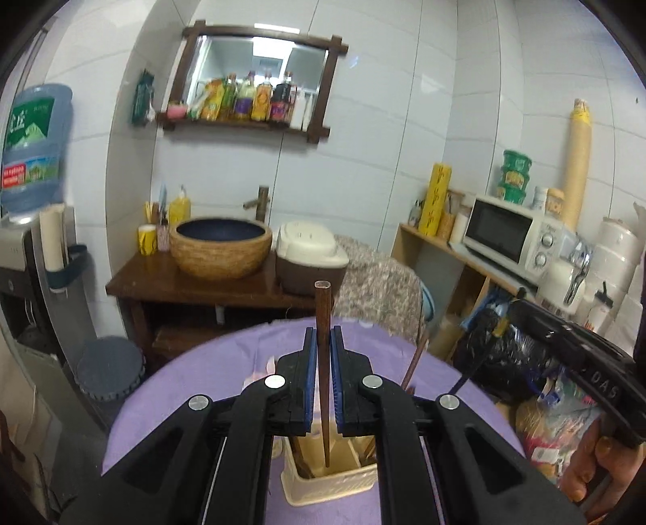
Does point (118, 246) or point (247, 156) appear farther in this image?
point (247, 156)

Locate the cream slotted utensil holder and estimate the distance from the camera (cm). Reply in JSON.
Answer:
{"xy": [331, 483], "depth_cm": 18.6}

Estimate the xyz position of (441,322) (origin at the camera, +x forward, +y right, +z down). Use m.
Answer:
(1.125, 0.592, 0.256)

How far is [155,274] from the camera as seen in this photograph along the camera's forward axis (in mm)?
715

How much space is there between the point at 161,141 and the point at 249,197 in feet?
1.68

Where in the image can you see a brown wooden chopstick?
[323,364]

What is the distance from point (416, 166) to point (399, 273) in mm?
703

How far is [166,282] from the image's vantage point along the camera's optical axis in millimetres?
688

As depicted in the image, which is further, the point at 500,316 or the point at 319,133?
the point at 319,133

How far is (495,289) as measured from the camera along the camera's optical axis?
2.500 feet

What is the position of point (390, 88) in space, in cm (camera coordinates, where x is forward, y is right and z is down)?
(97.6, 33.8, -92.8)

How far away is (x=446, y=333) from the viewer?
1071 millimetres

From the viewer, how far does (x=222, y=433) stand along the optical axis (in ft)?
0.21

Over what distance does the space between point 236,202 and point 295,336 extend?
2.430 ft

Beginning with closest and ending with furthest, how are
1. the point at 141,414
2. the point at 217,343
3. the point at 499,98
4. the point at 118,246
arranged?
the point at 141,414, the point at 217,343, the point at 118,246, the point at 499,98

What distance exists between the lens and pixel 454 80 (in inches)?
39.66

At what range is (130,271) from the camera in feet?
2.27

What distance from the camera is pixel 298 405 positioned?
7.0 cm

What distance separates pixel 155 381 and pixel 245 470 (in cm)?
46.4
